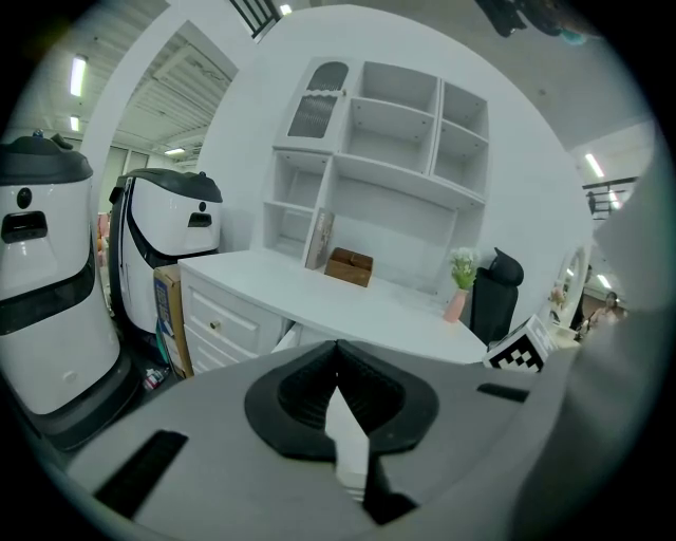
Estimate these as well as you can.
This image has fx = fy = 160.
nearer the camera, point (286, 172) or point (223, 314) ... point (223, 314)
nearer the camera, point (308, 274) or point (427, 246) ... point (308, 274)
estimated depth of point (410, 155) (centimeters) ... 72.5
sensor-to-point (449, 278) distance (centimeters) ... 70.7
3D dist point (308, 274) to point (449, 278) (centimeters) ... 68.5
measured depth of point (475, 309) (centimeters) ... 64.0
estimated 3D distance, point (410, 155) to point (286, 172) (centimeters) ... 67.7
